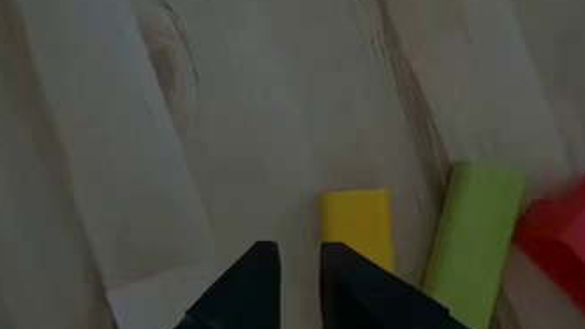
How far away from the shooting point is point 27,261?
0.691 ft

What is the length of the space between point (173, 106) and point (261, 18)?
1.87 inches

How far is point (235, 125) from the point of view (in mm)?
218

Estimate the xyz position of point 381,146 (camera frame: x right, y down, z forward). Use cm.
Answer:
(3.3, -0.7, 22.2)

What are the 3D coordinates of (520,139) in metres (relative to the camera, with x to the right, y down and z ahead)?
(0.087, -0.009, 0.227)

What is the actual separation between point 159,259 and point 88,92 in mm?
69

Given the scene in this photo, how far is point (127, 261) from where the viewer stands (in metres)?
0.214

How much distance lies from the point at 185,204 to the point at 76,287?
0.172 ft

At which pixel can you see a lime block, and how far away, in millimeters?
(467, 243), 209 millimeters

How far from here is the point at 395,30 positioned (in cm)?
22.3

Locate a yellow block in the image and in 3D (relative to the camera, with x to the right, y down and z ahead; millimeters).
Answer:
(358, 227), at (23, 23, 206)

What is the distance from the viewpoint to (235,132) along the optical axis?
0.714 feet

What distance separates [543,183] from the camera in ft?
0.746

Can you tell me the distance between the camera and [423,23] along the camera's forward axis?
224mm

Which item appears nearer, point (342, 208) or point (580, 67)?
point (342, 208)

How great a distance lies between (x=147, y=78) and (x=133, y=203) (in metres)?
0.048

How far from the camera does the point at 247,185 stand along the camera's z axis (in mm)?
218
